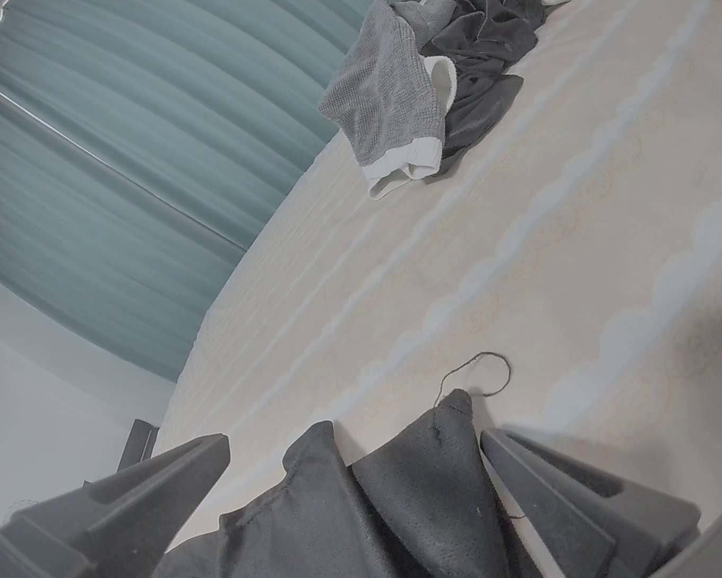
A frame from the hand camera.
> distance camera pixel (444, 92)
About 20.6 cm.
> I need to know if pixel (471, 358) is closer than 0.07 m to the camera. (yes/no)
No.
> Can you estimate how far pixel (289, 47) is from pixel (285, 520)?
About 165.0 cm.
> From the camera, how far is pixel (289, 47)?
About 106.6 cm.
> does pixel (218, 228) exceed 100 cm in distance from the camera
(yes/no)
Yes.
